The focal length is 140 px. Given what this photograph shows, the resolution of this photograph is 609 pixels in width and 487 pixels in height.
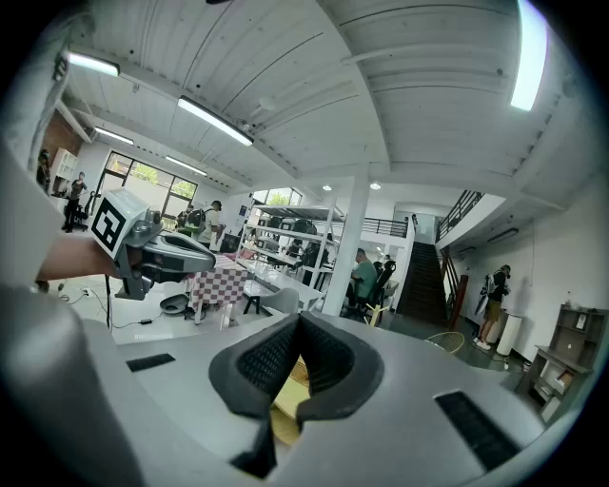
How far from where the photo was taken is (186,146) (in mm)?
2530

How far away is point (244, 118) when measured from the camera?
167.4 cm

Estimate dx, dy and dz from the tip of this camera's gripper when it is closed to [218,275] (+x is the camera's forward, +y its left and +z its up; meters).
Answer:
(1.431, 0.991, -0.357)

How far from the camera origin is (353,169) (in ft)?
7.527

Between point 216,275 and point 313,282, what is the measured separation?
46.88 inches

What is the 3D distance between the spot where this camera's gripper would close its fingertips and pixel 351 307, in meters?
2.762

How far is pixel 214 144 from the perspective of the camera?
246.2 cm

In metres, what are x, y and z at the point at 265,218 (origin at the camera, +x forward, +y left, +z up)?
(2.947, 0.793, 0.474)

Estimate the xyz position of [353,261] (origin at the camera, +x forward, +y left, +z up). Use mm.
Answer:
(2135, -783, -314)

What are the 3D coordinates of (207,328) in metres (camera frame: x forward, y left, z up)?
(1.409, 1.159, -1.077)

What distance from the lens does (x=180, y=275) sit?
0.638 ft

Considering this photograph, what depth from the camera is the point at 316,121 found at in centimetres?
157.7

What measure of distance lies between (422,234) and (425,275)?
3406 mm

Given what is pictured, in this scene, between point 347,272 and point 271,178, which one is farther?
point 271,178

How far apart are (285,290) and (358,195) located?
1767 mm

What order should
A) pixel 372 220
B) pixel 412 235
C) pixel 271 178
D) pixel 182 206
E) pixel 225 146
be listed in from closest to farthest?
pixel 225 146 → pixel 412 235 → pixel 271 178 → pixel 182 206 → pixel 372 220

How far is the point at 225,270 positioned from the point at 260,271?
0.962 m

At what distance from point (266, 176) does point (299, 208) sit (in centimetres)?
213.5

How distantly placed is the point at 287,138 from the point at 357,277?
2.483 m

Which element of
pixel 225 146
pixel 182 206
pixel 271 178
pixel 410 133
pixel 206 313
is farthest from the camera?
pixel 182 206

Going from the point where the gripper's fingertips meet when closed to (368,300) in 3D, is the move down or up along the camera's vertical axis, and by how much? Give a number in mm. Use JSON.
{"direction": "down", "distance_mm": 870}

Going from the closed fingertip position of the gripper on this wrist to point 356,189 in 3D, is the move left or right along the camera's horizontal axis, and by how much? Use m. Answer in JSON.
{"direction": "right", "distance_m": 0.875}

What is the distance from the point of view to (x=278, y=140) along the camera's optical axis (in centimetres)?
213.0

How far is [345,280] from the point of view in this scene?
80.51 inches

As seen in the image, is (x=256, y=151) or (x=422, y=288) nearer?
(x=256, y=151)

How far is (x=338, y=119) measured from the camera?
4.805ft

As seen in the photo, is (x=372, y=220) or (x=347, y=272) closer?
(x=347, y=272)
